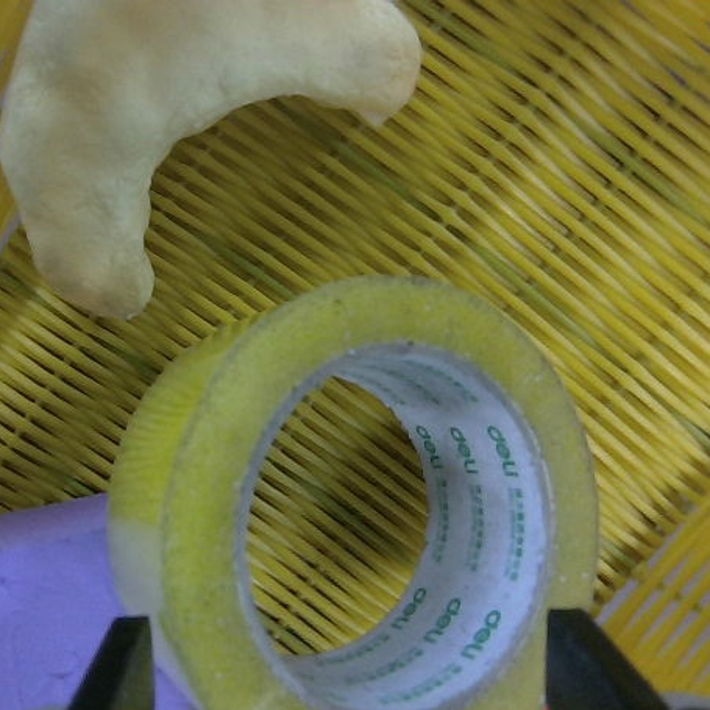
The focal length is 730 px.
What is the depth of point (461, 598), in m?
0.191
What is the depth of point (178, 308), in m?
0.227
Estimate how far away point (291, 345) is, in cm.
14.8
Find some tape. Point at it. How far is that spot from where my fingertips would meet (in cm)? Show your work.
Where the fingertips would meet: at (345, 635), depth ≈ 16.0 cm
Tape: at (447, 671), depth ≈ 17.4 cm
Forward = object depth − fingertip depth = 17.4 − 16.0 = 1.4 cm
Right of the fingertips ≈ 2.5 cm
Down from the fingertips ≈ 1.4 cm
Total distance = √(forward² + right² + down²) = √(1.4² + 2.5² + 1.4²) = 3.2 cm
